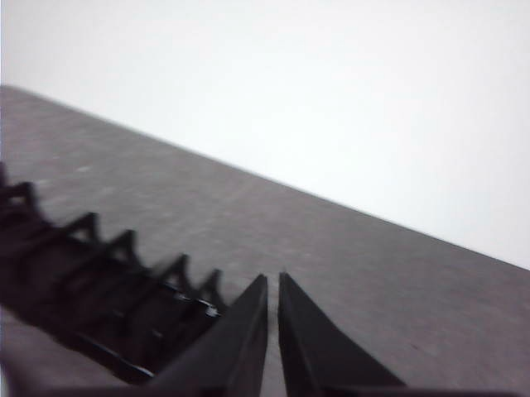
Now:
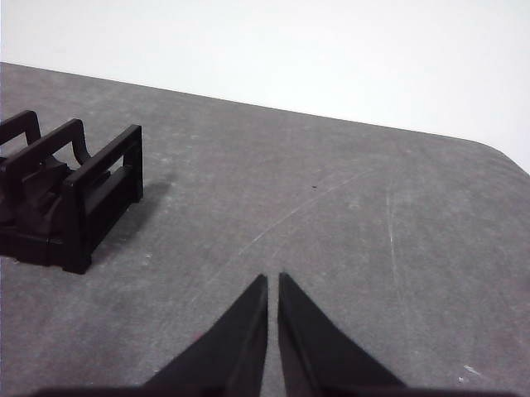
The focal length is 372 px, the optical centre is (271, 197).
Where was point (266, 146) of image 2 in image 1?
[373, 279]
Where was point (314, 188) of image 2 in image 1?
[415, 350]
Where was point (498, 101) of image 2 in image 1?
out of view
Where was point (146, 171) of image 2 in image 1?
hidden
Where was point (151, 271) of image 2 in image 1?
out of view
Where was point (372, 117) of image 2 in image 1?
[494, 251]
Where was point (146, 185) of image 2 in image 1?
hidden
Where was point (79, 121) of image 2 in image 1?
[219, 271]
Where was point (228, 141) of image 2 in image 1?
[338, 265]
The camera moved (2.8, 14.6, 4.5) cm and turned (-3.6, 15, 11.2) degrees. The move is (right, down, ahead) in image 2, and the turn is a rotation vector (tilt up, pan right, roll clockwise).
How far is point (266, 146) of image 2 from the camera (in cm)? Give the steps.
In image 1: (373, 279)
Lens distortion: small
With the camera's turn undone = (373, 279) rotated by (3.6, -15, -11.2) degrees = (284, 241)
Disparity in y = 241 - 146 = 95 px
Pixels from centre = 241 - 197 = 44 px
Depth = (focal length * move down - pixels from centre * move ahead) / disparity = (372 * 14.6 - 44 * 4.5) / 95 = (5431.2 - 198) / 95 = 5233.2 / 95 = 55.1 cm
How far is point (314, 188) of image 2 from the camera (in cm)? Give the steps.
In image 1: (415, 350)
Lens distortion: small
With the camera's turn undone = (415, 350) rotated by (3.6, -15, -11.2) degrees = (332, 295)
Disparity in y = 295 - 188 = 107 px
Pixels from centre = 295 - 197 = 98 px
Depth = (focal length * move down - pixels from centre * move ahead) / disparity = (372 * 14.6 - 98 * 4.5) / 107 = (5431.2 - 441) / 107 = 4990.2 / 107 = 46.6 cm
